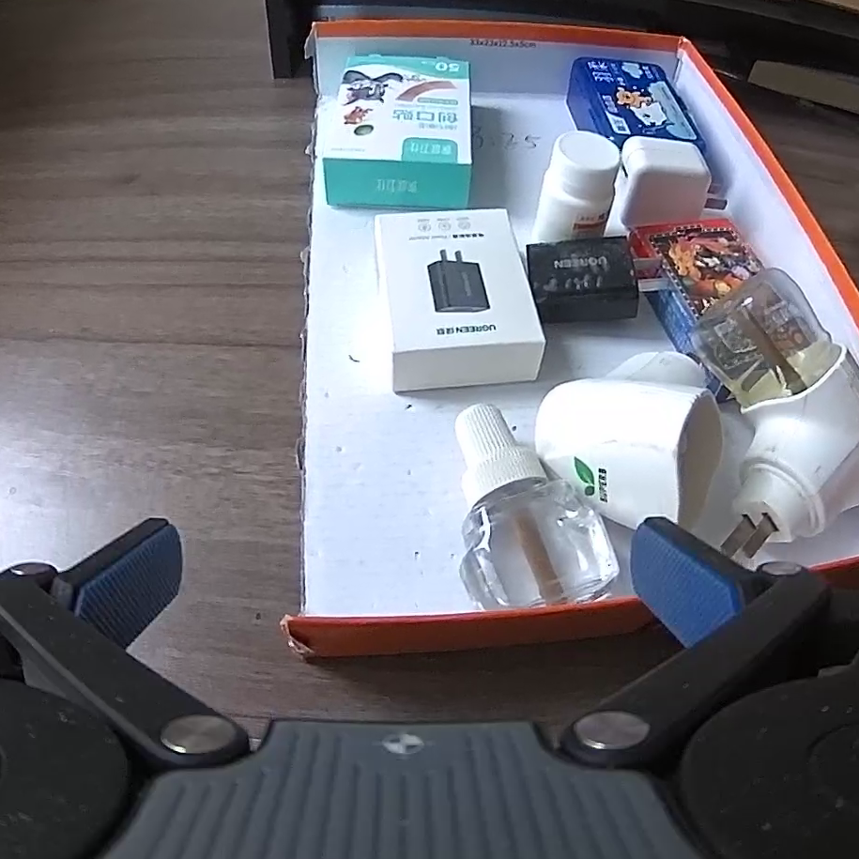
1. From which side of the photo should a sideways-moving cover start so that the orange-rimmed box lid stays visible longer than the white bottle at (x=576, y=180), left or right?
Left
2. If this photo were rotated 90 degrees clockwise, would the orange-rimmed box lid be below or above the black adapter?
Below
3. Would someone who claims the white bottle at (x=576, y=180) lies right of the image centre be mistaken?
No
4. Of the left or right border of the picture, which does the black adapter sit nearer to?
Right
